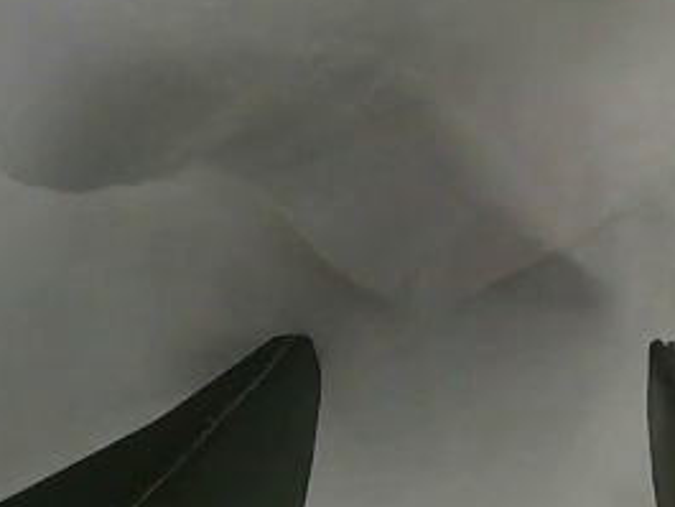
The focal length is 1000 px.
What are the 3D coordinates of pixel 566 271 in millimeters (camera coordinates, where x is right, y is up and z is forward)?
(37, -3, 157)

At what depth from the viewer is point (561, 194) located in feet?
0.496

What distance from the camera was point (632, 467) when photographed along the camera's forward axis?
0.175 metres

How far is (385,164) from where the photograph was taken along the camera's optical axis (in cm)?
14.7

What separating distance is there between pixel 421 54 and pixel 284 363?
46 millimetres

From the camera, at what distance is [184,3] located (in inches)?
5.18

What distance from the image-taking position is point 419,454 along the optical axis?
17.1cm

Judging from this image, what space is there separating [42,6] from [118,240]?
0.118ft

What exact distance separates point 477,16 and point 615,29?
0.069 ft

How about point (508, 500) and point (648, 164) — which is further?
point (508, 500)

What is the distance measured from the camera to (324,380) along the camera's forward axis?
0.538 ft

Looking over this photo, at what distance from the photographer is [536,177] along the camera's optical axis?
0.149m

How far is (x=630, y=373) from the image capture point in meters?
0.166

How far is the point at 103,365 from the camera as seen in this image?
0.161 metres

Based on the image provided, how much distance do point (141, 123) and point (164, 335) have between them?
0.036m

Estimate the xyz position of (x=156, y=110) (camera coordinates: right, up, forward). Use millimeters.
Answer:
(-23, 19, 138)

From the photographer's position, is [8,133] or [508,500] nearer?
[8,133]

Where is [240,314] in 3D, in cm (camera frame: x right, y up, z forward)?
(-1.4, -0.9, 15.8)

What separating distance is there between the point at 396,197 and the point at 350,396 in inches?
1.40

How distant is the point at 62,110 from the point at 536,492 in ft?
0.331
